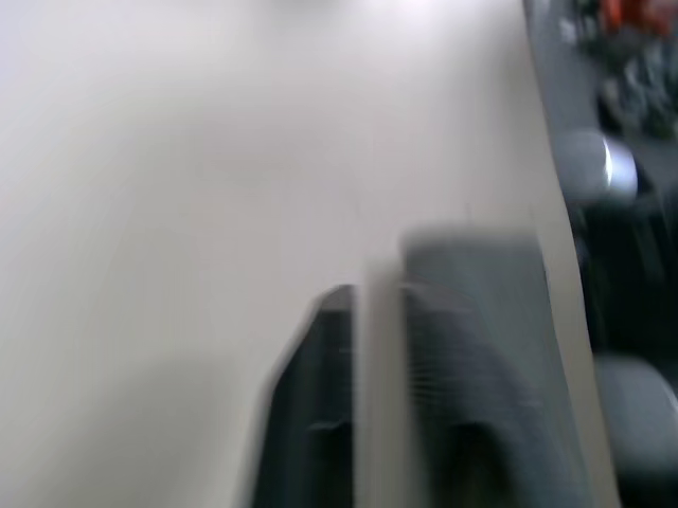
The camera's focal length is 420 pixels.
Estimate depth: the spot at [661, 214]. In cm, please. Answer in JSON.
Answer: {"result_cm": 33.6}
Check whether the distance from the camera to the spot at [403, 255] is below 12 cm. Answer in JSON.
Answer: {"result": false}
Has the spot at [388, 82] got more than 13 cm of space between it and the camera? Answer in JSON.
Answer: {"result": true}
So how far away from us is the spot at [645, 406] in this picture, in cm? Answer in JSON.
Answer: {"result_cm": 28.9}
